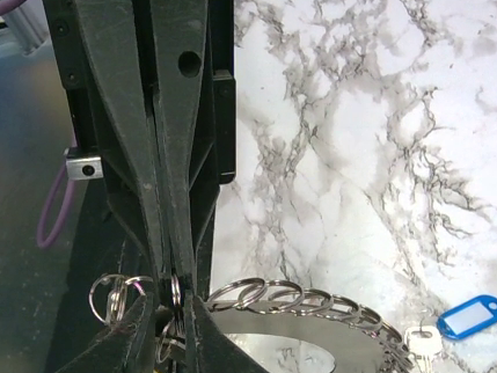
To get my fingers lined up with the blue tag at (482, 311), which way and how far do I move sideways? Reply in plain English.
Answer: 0.222 meters right to line up with the blue tag at (482, 311).
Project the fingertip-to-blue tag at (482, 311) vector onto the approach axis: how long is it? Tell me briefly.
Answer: About 0.093 meters.
